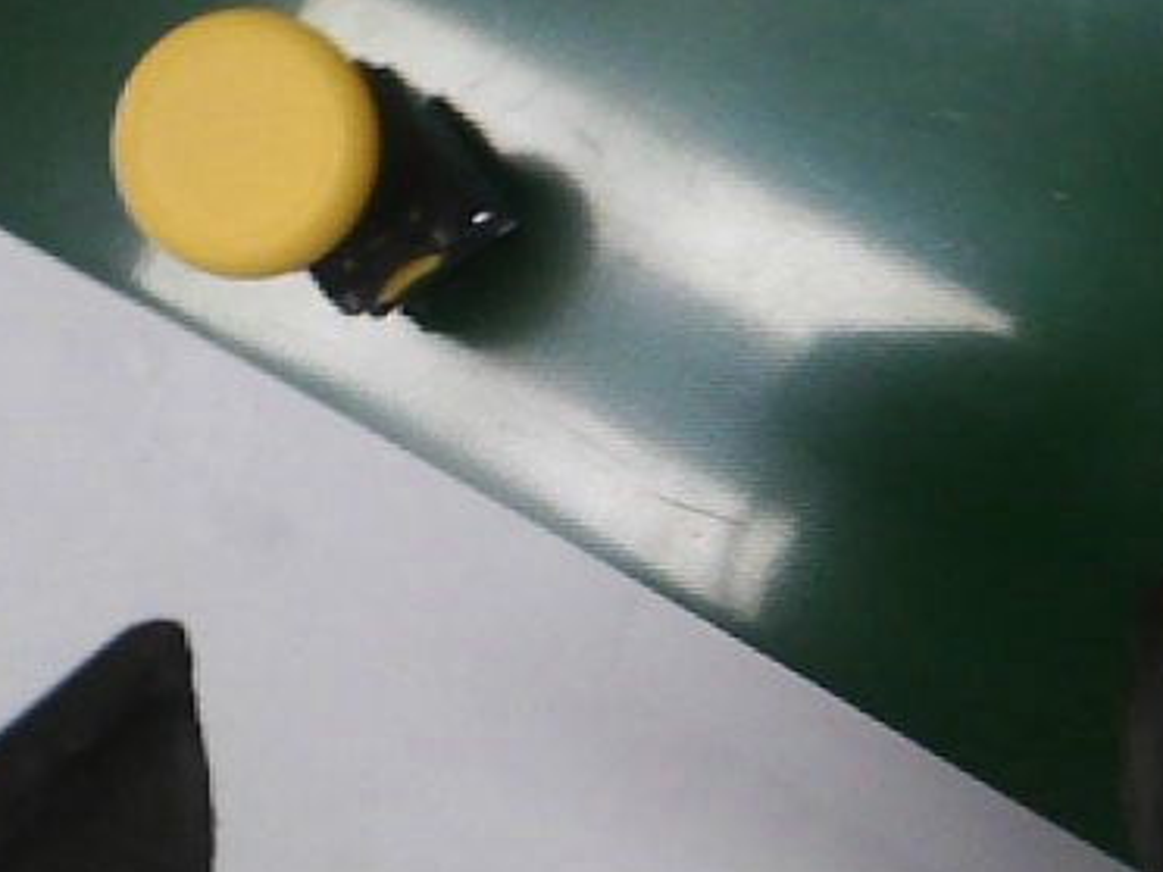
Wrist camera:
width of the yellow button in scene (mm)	35
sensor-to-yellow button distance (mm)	197
